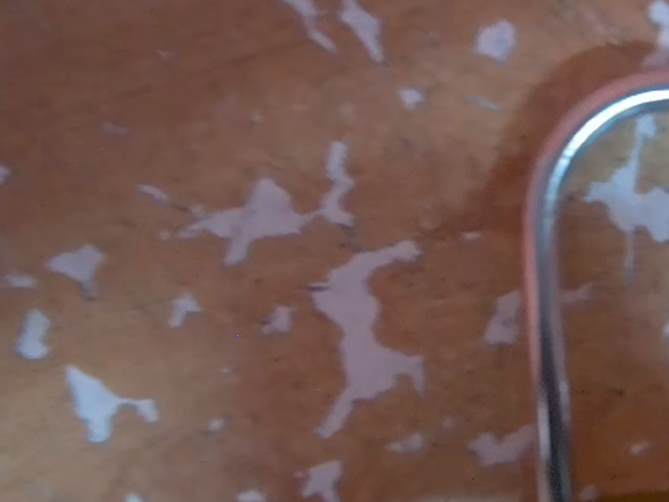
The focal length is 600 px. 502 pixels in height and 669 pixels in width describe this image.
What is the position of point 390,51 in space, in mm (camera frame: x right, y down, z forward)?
(10, -31, 101)

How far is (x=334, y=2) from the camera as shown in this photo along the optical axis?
0.103m

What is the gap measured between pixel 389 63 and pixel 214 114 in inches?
1.21

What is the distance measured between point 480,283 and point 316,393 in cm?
3.6

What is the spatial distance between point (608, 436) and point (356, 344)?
0.159ft

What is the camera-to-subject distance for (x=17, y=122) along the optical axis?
12.4cm

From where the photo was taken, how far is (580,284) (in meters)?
0.097

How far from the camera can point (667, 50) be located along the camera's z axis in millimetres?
86

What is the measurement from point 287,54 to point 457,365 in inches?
2.25

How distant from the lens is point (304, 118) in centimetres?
10.8

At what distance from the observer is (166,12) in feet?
0.369

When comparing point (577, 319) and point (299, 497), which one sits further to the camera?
point (299, 497)

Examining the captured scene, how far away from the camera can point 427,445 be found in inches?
4.36

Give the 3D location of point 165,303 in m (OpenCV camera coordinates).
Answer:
(-0.027, 0.009, 0.122)

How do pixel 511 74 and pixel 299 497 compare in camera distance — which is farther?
pixel 299 497

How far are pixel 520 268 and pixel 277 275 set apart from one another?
43 millimetres

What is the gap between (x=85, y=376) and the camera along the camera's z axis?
129 millimetres

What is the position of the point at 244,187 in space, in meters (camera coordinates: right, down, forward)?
(-0.014, -0.010, 0.113)

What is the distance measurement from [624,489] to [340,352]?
0.057 metres

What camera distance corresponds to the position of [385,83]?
0.102m

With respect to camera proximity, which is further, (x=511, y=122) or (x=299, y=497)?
(x=299, y=497)
